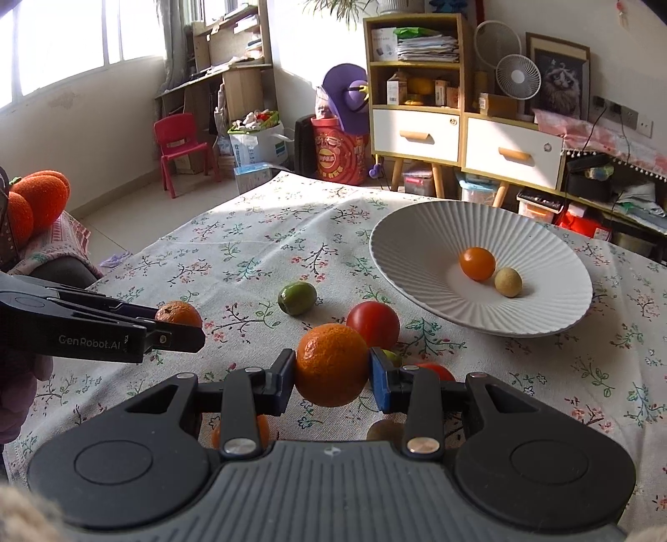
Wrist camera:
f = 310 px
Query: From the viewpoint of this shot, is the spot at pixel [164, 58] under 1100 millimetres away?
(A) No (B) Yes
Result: A
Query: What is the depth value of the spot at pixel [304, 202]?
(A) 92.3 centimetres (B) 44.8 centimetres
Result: B
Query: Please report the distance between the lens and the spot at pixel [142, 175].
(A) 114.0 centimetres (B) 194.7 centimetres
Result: B
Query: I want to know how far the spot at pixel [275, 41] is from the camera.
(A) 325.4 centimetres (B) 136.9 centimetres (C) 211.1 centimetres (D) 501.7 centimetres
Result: B
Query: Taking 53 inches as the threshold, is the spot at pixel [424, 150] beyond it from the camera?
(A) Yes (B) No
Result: B
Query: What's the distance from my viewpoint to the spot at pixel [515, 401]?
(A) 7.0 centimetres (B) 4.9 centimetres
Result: A
